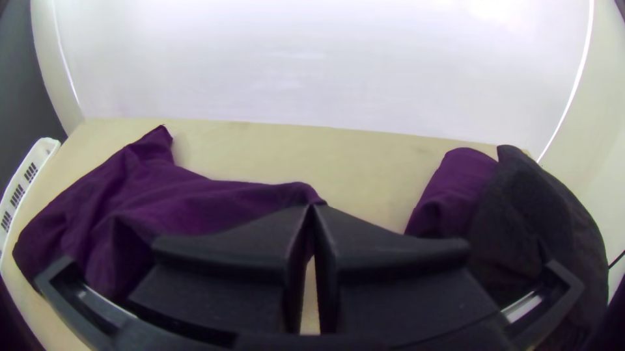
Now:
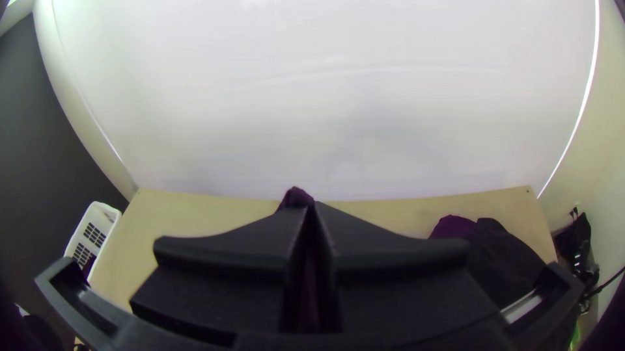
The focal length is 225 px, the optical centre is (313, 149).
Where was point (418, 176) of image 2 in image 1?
[404, 126]
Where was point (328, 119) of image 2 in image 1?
[314, 34]
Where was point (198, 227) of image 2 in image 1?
hidden
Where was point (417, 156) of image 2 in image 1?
[407, 98]
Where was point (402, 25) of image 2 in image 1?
out of view
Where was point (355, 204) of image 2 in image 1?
[335, 130]
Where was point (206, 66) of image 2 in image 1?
out of view
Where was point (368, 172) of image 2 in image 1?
[349, 111]
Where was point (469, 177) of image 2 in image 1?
[459, 139]
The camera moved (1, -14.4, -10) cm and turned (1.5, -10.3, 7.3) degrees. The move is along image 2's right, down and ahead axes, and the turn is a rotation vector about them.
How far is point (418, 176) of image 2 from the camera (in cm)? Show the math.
In image 1: (404, 126)
Lens distortion: too large to triangulate
Depth ≈ 53.9 cm
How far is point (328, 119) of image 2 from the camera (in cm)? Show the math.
In image 1: (314, 34)
Lens distortion: too large to triangulate
Depth ≈ 47.9 cm
